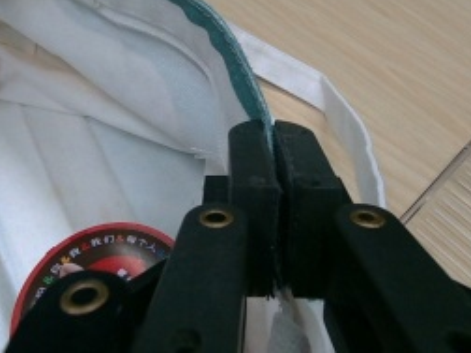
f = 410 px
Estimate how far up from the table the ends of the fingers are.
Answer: 13.2 cm
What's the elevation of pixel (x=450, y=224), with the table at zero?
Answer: 0.0 cm
